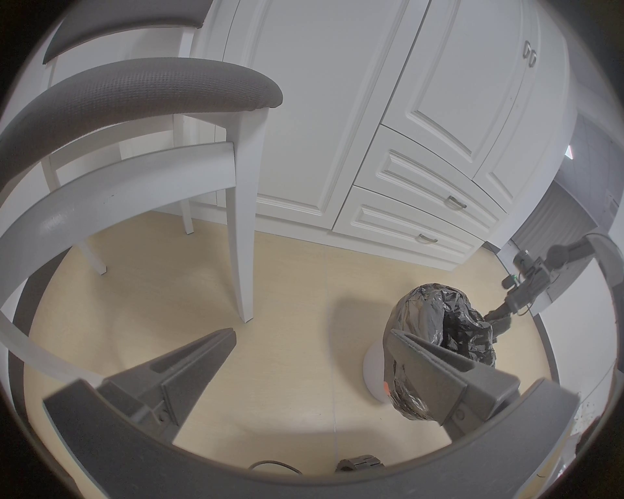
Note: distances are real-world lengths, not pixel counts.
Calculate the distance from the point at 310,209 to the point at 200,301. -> Approx. 41.5 cm
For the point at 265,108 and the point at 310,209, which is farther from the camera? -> The point at 310,209
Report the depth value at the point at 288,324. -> Approx. 40.7 cm
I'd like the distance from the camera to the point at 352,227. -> Approx. 57.5 cm
